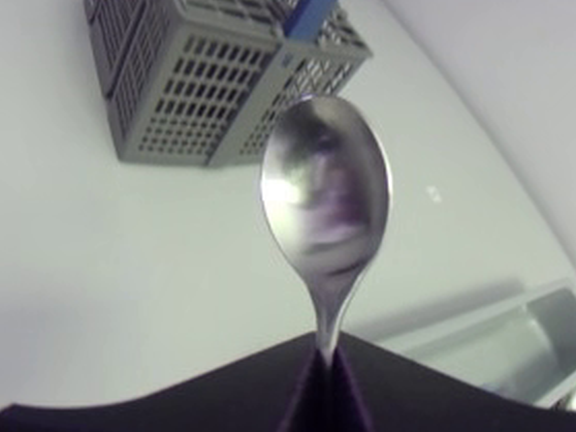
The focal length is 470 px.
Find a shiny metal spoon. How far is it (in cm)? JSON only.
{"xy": [325, 178], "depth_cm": 9.5}
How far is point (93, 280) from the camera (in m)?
0.230
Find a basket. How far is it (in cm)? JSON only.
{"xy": [219, 38], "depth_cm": 23.2}
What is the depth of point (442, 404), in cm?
5.6
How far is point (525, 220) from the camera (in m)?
0.611
